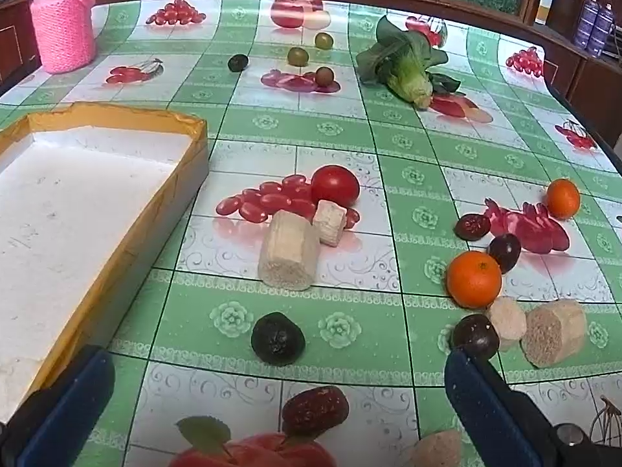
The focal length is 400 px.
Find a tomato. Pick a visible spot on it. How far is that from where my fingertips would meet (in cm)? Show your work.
Where the fingertips would meet: at (277, 335), depth ≈ 13.1 cm
Tomato: at (336, 184), depth ≈ 25.6 cm
Ahead = object depth - fingertip depth = 25.6 - 13.1 = 12.5 cm
Right of the fingertips ≈ 3.8 cm
Down from the fingertips ≈ -6.6 cm
Total distance = √(ahead² + right² + down²) = √(12.5² + 3.8² + (-6.6)²) = 14.6 cm
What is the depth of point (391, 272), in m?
0.237
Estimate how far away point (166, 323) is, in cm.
20.2
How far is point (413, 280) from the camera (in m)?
0.234
